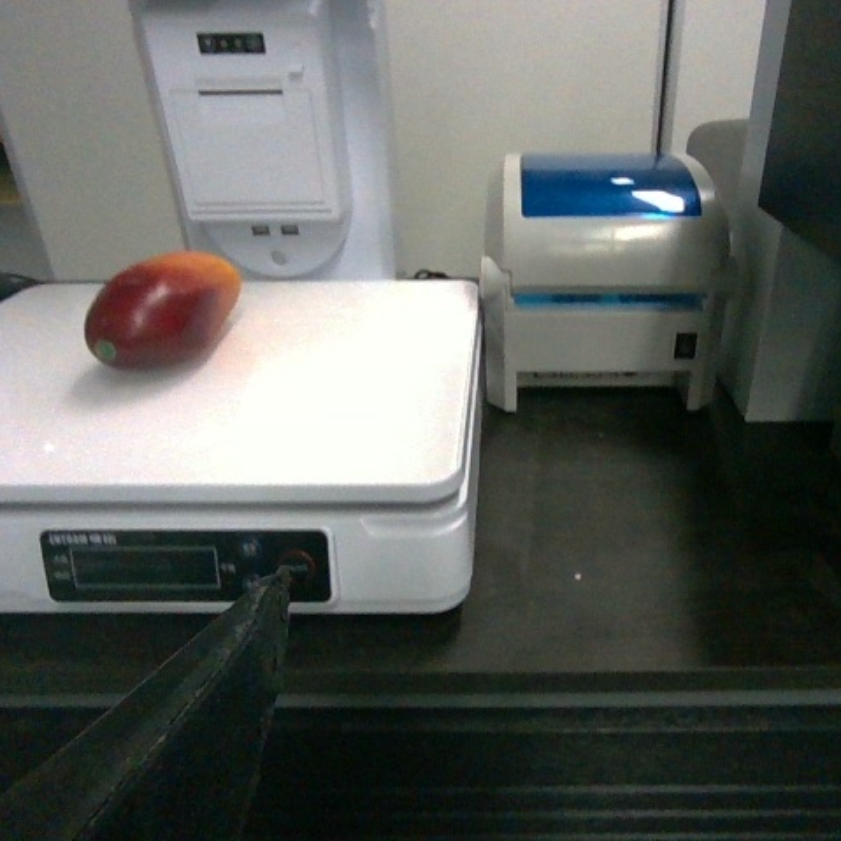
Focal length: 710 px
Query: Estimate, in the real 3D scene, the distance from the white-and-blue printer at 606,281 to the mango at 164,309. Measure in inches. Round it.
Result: approx 11 inches
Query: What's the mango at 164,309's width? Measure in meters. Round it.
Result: Close to 0.08 meters.
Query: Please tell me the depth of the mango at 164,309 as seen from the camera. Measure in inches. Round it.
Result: 15 inches from the camera.
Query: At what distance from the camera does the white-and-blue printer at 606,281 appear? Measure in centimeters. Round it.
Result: It's 50 centimeters away.
